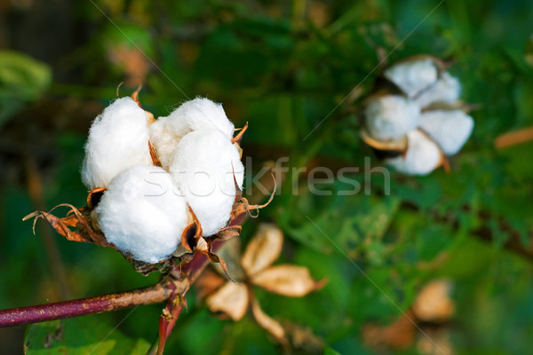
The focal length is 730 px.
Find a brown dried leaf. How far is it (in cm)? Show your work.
Location: (72, 223)
Endpoints: (31, 213), (111, 244)
Size in pixels = sqrt((111 - 31)**2 + (244 - 213)**2) = 86 px
Physical size ~ 3.3 cm
Distance from the camera = focal length * physical size / size in pixels = 730 * 3.3 / 86 = 28.0 cm
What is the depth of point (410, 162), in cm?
39.8
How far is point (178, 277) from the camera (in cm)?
30.0
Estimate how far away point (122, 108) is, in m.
0.29
